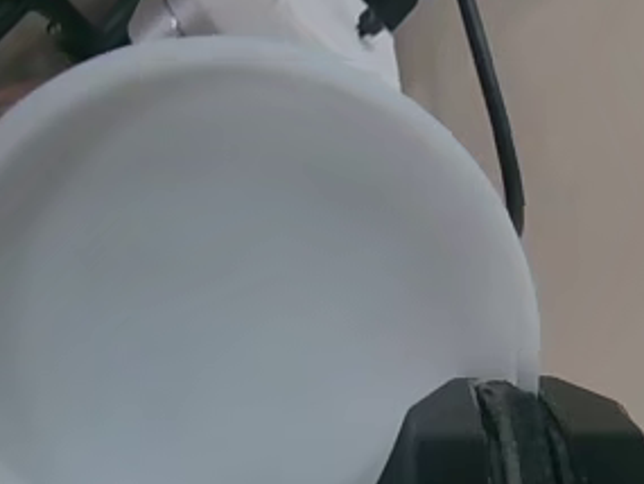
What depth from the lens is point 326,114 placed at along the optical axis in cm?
9.4

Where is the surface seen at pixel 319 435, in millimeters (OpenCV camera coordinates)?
(0, 23, 105)

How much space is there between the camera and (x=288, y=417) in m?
0.105

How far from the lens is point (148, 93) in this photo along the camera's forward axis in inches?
3.58

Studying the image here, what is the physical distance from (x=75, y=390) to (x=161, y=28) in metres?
0.096

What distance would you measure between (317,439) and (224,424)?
0.036 ft

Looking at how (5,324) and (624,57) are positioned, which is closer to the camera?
(5,324)

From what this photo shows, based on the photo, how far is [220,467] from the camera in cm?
10.5

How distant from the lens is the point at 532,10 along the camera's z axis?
33.6 centimetres

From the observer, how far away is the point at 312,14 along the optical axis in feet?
0.597

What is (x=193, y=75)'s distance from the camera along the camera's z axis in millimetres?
90

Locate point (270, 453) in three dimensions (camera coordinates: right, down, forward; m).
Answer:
(-0.006, 0.025, 0.106)

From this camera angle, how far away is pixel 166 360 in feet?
0.340

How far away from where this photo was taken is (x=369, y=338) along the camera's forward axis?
10.3 centimetres

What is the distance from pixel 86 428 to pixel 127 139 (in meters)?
0.033

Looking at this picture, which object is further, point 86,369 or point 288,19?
point 288,19

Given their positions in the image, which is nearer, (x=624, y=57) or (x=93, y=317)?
(x=93, y=317)

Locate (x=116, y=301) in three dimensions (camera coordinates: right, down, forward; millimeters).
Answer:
(-22, 7, 102)

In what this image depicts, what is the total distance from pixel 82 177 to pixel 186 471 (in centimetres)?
3.6

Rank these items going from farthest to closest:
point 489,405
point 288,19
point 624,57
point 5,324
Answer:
point 624,57, point 288,19, point 5,324, point 489,405

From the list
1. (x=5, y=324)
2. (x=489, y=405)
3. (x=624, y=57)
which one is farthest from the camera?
(x=624, y=57)

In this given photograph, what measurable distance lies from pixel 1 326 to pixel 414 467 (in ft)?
0.162
